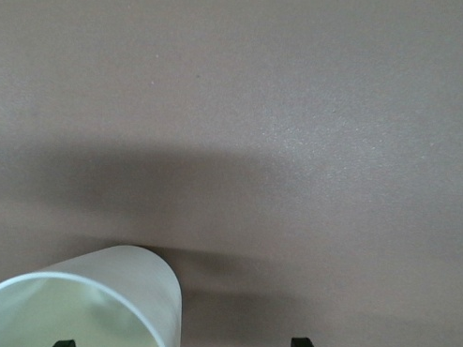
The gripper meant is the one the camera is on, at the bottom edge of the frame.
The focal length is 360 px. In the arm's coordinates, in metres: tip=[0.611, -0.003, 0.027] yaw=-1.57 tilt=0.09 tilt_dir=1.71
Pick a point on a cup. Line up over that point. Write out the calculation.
Cup: at (118, 327)
Where the gripper would land: (183, 343)
Error right in the picture: about -0.040 m
Error up in the picture: about -0.007 m, after correcting for the viewing angle (in raw pixels, the point is above the landing spot)
Picture right, in the arm's axes = (cos(yaw), sin(yaw)) = (cos(-1.57), sin(-1.57)) = (0.001, -1.000)
Picture up, in the arm's axes = (-sin(yaw), cos(yaw)) = (1.000, 0.001)
Move = error right * picture right + error up * picture up = -0.040 * (0.001, -1.000) + (-0.007) * (1.000, 0.001) = (-0.007, 0.040) m
Goal = tip + move = (0.611, -0.003) + (-0.007, 0.040) = (0.604, 0.037) m
Length of the move = sqrt((-0.007)^2 + 0.040^2) = 0.041 m
Lined up before moving (within 0.02 m)? 0.041 >= 0.02, so no
